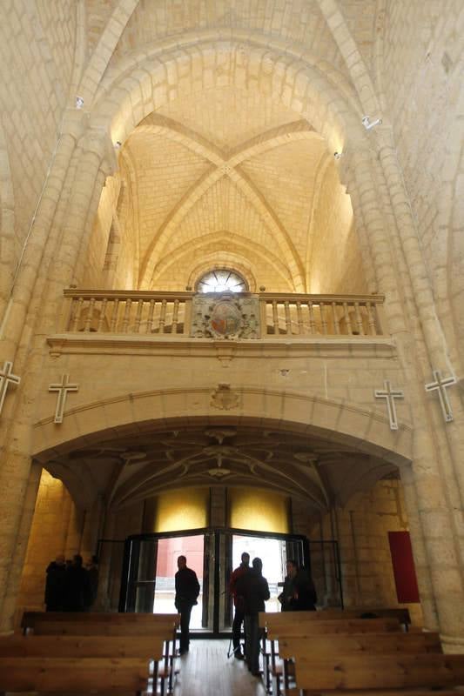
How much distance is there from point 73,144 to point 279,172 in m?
7.86

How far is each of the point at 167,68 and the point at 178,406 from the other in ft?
25.5

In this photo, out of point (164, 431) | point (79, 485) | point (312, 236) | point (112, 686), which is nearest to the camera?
point (112, 686)

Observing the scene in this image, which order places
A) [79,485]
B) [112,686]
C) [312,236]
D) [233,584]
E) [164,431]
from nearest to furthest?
[112,686]
[233,584]
[164,431]
[79,485]
[312,236]

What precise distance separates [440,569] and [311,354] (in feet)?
9.85

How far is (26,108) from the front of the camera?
691cm

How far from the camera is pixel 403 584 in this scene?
965 cm

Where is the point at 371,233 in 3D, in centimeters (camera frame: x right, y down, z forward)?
(228, -188, 735)

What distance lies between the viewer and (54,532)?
32.3ft

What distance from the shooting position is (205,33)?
995 cm

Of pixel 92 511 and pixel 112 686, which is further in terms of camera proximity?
pixel 92 511

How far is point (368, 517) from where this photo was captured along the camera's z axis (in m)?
10.2

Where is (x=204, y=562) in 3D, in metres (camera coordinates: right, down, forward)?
(-0.57, 4.42, 9.23)

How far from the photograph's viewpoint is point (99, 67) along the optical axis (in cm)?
883

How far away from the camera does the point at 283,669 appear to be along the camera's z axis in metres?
4.48

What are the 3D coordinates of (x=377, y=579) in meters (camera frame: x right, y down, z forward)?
(3.11, 4.97, 9.61)

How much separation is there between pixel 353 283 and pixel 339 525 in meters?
5.38

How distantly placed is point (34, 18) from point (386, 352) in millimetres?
7475

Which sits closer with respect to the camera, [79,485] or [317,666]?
[317,666]

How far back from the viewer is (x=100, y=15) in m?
9.27

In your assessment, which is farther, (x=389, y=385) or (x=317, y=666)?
(x=389, y=385)

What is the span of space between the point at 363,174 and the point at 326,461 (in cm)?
547

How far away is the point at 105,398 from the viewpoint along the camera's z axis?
5.92 m
